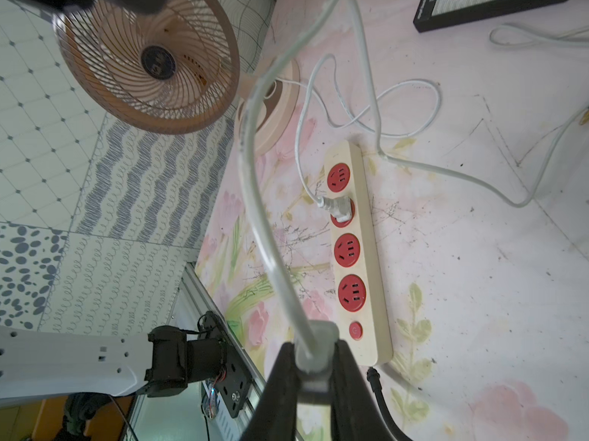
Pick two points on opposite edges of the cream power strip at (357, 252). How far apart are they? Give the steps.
Physical size ~ 5.3 cm
Opposite edges: (332, 257), (376, 250)
Size in pixels = sqrt((376 - 332)**2 + (257 - 250)**2) = 45 px
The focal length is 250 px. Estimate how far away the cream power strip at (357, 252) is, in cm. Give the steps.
Depth = focal length * physical size / size in pixels = 250 * 5.3 / 45 = 29.4 cm
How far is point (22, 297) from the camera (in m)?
0.514
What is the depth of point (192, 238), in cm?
70.8
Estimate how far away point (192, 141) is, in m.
0.647
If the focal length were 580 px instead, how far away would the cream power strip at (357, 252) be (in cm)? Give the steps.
Depth = focal length * physical size / size in pixels = 580 * 5.3 / 45 = 68.3 cm
